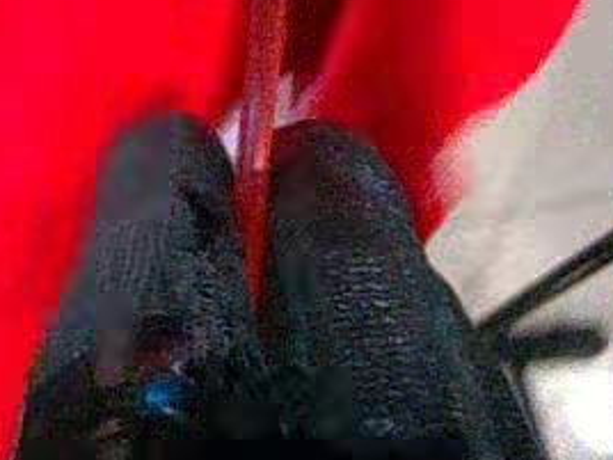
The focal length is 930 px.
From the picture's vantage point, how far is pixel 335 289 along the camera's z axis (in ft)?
0.217

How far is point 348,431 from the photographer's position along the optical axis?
0.195 feet

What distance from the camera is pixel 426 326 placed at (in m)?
0.065

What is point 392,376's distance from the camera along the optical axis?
0.061 metres

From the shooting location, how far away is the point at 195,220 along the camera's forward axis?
6.8 cm

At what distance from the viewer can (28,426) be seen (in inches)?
2.39

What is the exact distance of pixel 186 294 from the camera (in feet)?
0.202

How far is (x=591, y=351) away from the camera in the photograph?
1094mm

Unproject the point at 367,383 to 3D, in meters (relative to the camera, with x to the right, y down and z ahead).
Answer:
(0.003, 0.009, 0.061)

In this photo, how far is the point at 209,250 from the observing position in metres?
0.066

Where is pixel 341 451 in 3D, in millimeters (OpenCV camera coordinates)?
(2, 13, 59)

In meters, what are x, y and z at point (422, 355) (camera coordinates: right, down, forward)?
(0.007, 0.008, 0.062)
